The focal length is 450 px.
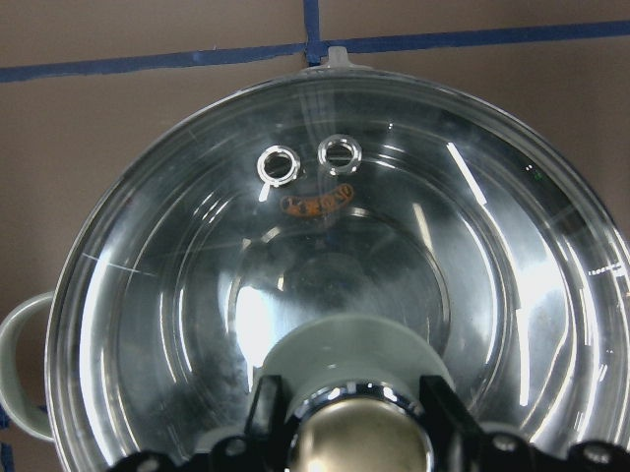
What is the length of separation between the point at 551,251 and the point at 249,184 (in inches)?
5.94

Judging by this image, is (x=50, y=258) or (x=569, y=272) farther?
(x=50, y=258)

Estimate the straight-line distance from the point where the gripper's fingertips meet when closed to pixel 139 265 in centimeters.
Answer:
11.6

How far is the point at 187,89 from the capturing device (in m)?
0.303

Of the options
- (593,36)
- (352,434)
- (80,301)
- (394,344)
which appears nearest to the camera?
(352,434)

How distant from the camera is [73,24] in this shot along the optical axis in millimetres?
299

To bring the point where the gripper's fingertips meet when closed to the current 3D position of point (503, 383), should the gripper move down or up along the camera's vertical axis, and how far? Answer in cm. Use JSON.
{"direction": "down", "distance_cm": 2.1}

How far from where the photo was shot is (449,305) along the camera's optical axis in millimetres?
270

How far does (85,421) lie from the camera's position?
0.627 feet

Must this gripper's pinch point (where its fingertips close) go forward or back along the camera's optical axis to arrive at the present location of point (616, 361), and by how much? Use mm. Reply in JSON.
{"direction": "forward", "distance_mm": 30}

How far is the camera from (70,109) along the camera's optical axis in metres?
0.304

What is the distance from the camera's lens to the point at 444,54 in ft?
0.987

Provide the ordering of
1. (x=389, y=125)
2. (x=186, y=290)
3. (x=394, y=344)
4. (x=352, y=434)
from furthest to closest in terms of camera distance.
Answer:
(x=186, y=290) → (x=389, y=125) → (x=394, y=344) → (x=352, y=434)

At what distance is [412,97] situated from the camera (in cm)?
19.5

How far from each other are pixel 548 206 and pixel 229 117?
0.144 m

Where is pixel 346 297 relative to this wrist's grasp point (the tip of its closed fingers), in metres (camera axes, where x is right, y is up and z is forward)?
(0.005, 0.021, 0.118)

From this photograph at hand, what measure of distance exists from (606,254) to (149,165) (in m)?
0.193

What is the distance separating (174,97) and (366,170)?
0.146 metres

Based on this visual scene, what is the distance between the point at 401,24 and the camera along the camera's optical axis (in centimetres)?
29.9

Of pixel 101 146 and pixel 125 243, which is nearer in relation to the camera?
pixel 125 243

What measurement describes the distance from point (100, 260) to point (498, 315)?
204 millimetres

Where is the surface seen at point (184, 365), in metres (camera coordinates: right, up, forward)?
(-0.075, -0.072, 0.249)

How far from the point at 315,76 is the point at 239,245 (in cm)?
11.2

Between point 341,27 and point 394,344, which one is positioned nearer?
point 394,344

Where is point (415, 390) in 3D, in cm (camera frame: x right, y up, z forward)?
(3.0, -5.0, 14.5)

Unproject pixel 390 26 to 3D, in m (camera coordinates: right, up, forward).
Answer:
(0.046, 0.137, 0.299)

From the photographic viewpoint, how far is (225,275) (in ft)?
0.865
